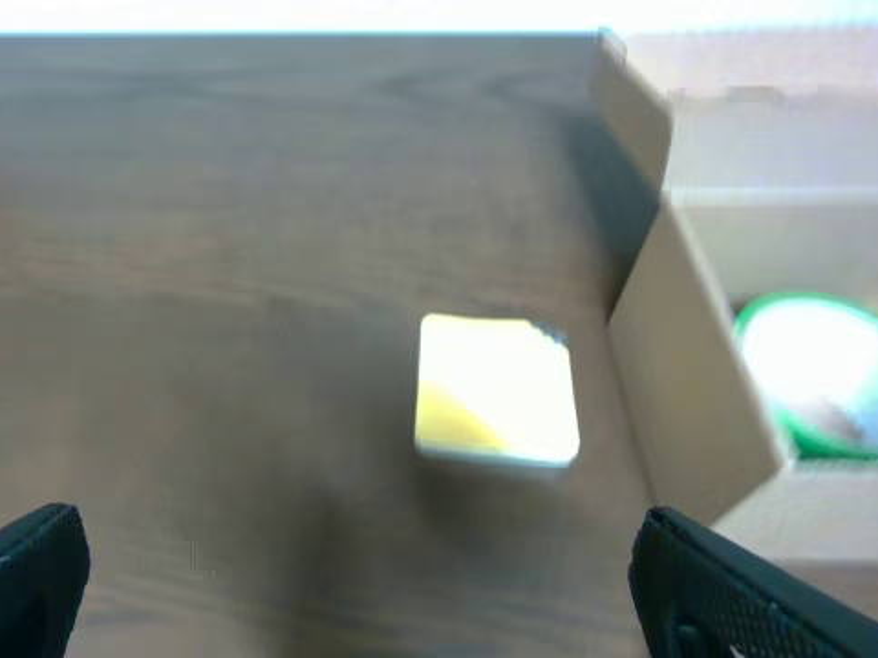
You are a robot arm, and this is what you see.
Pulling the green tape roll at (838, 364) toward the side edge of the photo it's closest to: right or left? Right.
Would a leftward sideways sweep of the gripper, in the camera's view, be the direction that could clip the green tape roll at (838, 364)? No.
